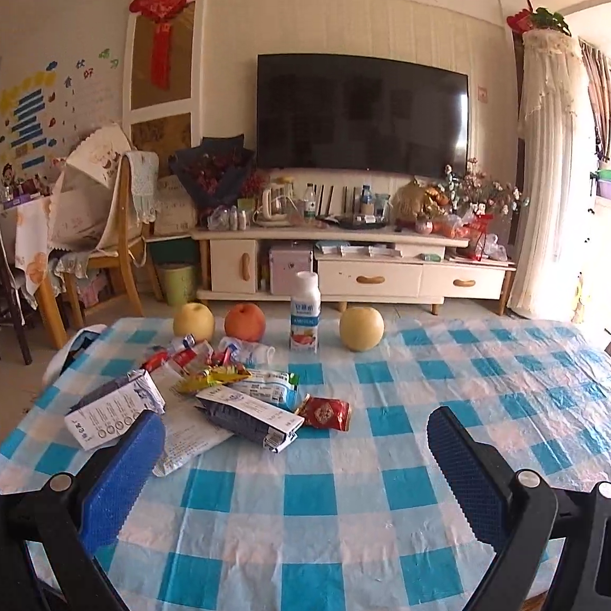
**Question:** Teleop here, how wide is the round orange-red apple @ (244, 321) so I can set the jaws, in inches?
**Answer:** 2.9 inches or so.

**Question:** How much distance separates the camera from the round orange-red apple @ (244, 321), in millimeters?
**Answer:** 579 millimeters, roughly.

